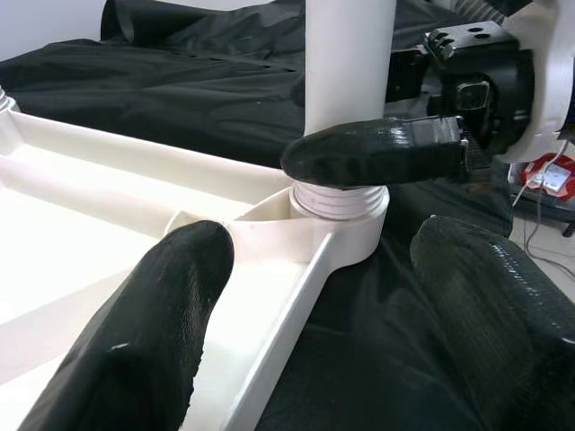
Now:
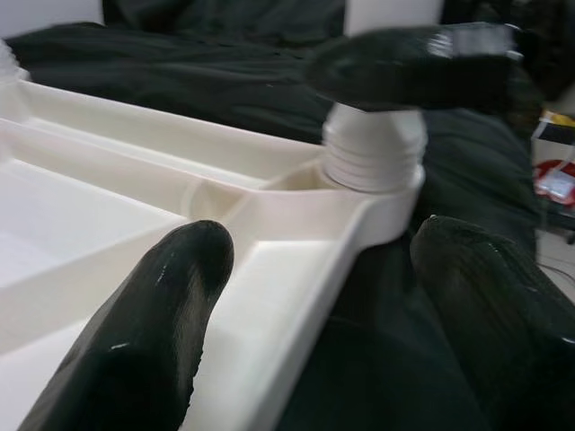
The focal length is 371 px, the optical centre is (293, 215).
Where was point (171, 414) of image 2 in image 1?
on the gripper
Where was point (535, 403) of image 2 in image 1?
on the gripper
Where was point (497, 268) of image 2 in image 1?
on the gripper
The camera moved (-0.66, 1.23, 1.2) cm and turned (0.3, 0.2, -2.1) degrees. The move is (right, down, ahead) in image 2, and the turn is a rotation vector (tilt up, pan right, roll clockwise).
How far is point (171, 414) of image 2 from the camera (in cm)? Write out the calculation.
In image 1: it moves with the camera, so can't triangulate
Estimated depth: about 6.4 cm
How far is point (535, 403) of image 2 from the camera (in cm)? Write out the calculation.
In image 1: it moves with the camera, so can't triangulate
Estimated depth: about 6.1 cm
